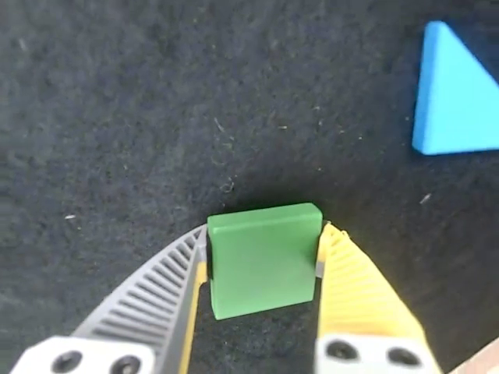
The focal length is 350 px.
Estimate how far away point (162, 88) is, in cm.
9.9
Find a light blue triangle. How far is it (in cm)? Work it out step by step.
Position in the image: (456, 93)
Edges: (455, 33), (455, 153)
Span in the image = 153 − 33 = 120 px
True span ≈ 3.2 cm
Depth = focal length × true span ÷ span in the image = 350 × 3.2 ÷ 120 = 9.3 cm
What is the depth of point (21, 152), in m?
0.107
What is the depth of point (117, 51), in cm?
9.5
